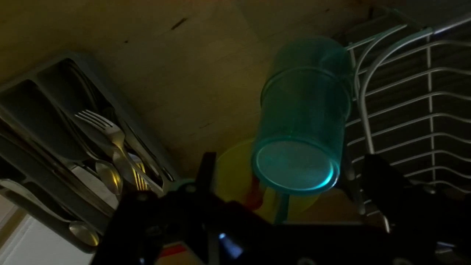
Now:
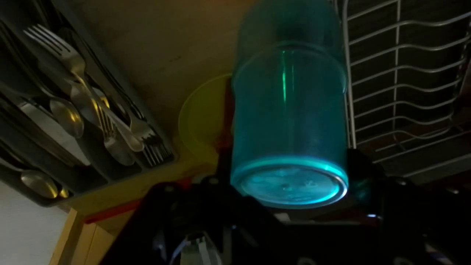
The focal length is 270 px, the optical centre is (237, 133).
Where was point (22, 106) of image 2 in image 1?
[72, 169]
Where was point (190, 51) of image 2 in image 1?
[218, 119]
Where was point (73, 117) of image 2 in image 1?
[114, 176]
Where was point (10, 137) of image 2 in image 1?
[61, 195]
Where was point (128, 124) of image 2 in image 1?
[160, 185]
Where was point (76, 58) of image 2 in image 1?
[117, 132]
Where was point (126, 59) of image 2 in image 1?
[161, 127]
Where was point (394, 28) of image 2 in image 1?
[426, 98]
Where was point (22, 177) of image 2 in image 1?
[70, 227]
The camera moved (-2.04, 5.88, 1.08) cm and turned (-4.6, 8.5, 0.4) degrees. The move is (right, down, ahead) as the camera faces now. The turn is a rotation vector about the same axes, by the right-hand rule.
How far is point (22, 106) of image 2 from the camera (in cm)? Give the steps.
Match in image 1: (72, 169)
Lens distortion: small
Corrected for the turn = (72, 169) rotated by (4.6, -8.5, -0.4) degrees = (13, 151)
Parallax in y = 151 - 106 = 45 px
Pixels from centre = 151 - 133 = 18 px
Depth = (focal length * move down - pixels from centre * move ahead) / parallax = (270 * 5.88 - 18 * 1.08) / 45 = (1587.6 - 19.44) / 45 = 1568.16 / 45 = 34.8 cm
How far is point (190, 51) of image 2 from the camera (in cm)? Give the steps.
Match in image 1: (218, 119)
Lens distortion: small
Corrected for the turn = (218, 119) rotated by (4.6, -8.5, -0.4) degrees = (177, 97)
Parallax in y = 97 - 51 = 46 px
Pixels from centre = 97 - 133 = -36 px
Depth = (focal length * move down - pixels from centre * move ahead) / parallax = (270 * 5.88 - (-36) * 1.08) / 46 = (1587.6 - (-38.88)) / 46 = 1626.48 / 46 = 35.4 cm
